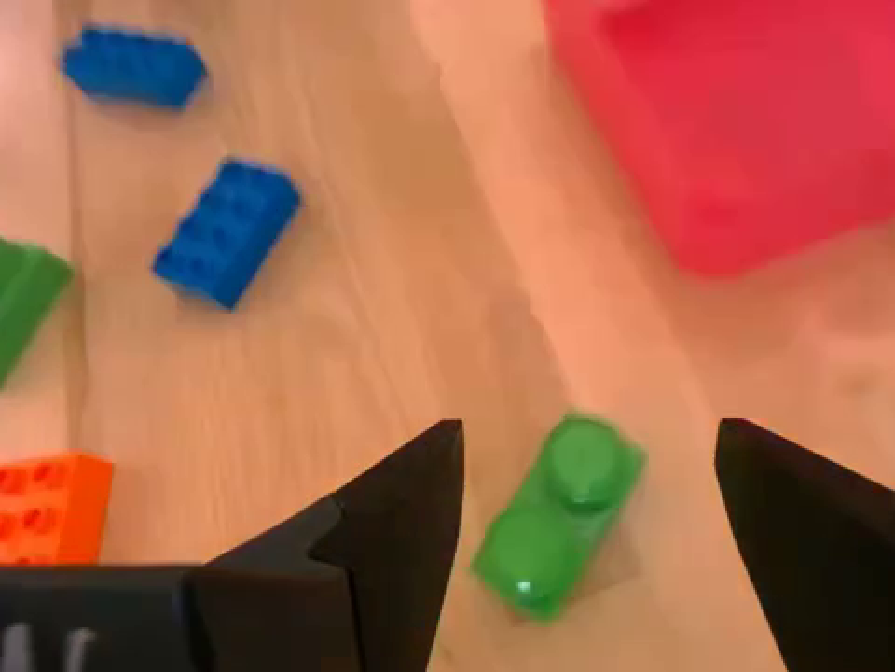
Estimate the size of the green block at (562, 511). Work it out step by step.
Actual span ≈ 5.9 cm
Edge pixels: (503, 602), (616, 428)
Span in the image = √((616 - 503)² + (602 - 428)²) = 207 px
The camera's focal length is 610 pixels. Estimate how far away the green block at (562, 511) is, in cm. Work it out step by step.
Depth = focal length · actual span / span in the image = 610 · 5.9 / 207 = 17.4 cm
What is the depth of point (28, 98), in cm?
32.0
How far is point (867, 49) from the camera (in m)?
0.280
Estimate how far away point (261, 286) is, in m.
0.256
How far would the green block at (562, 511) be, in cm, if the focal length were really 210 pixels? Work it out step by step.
Depth = focal length · actual span / span in the image = 210 · 5.9 / 207 = 6.0 cm
